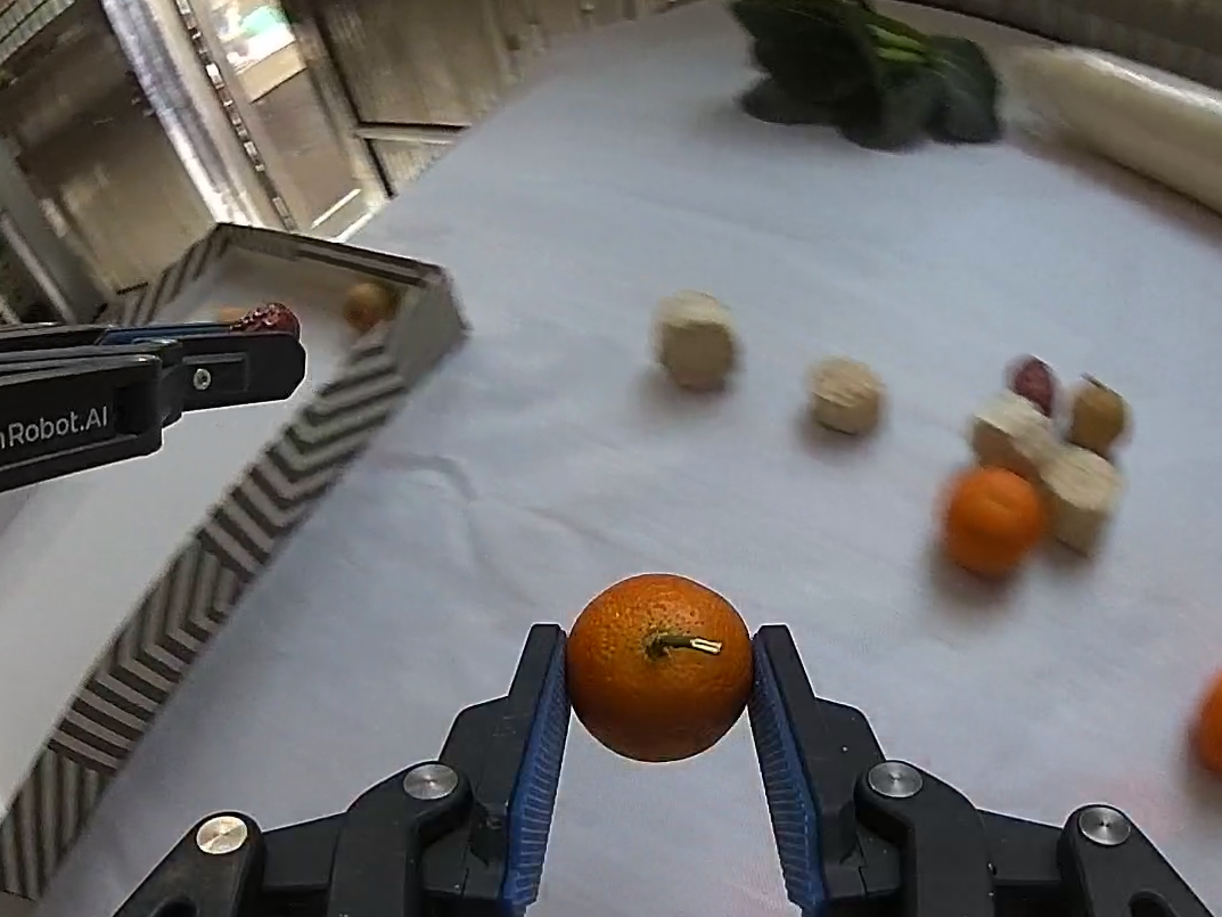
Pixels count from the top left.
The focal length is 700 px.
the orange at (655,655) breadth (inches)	1.2
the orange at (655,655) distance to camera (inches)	4.2
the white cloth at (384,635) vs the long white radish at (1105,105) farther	long white radish
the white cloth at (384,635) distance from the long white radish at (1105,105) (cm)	42.6
